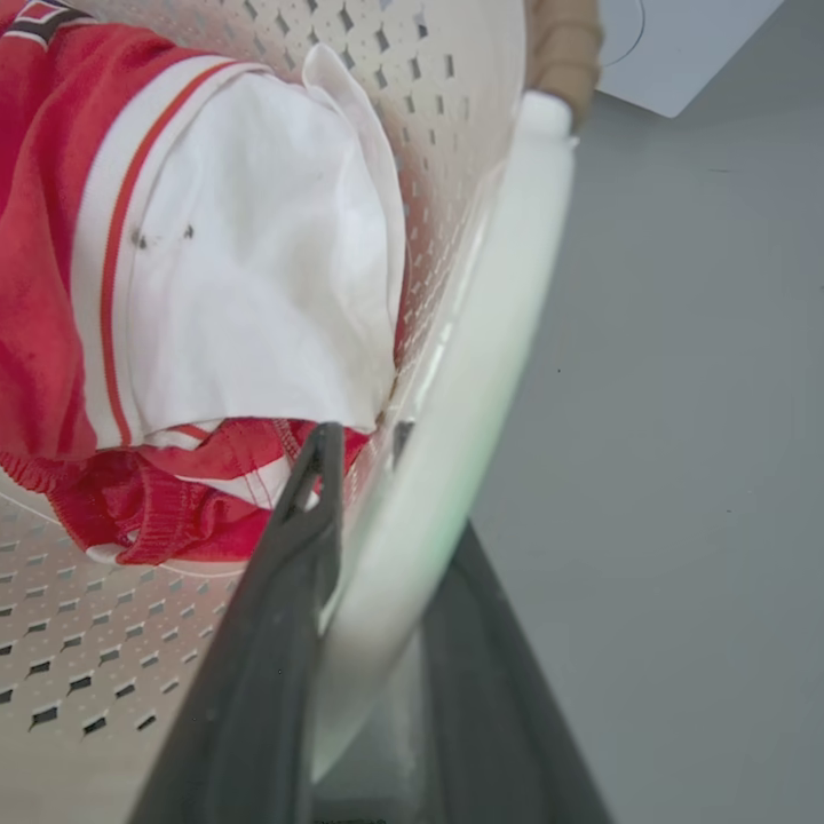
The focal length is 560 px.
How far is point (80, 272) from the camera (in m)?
0.187
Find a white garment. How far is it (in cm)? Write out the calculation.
Location: (261, 299)
Opposite edges: (260, 416), (261, 74)
Size in the image = √((261 - 260)² + (416 - 74)²) = 342 px
Actual size ≈ 12.0 cm
Depth = focal length · actual size / size in the image = 560 · 12.0 / 342 = 19.6 cm
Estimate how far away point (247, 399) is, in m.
0.192
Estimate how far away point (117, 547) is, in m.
0.234
